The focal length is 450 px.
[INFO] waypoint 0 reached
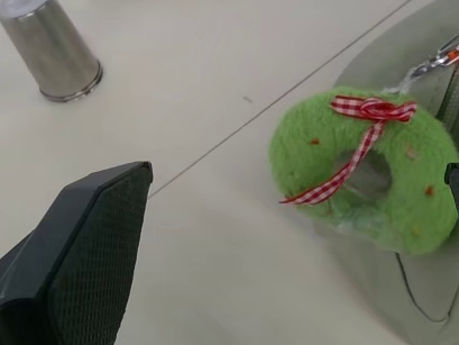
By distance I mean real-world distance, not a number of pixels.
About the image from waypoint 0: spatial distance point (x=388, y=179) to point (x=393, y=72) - 4.2 cm
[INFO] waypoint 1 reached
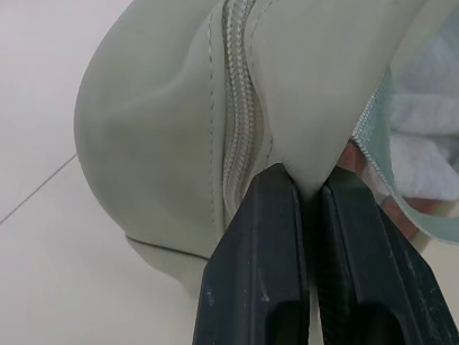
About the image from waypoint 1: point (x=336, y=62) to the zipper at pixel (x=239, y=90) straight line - 2.3 cm
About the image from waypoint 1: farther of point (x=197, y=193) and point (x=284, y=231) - point (x=197, y=193)
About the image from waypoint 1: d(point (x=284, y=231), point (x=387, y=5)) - 5.2 cm
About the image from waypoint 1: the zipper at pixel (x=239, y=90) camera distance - 9.7 cm
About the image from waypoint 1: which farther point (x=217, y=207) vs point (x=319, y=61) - point (x=217, y=207)
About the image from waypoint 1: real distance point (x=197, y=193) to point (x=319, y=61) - 5.1 cm
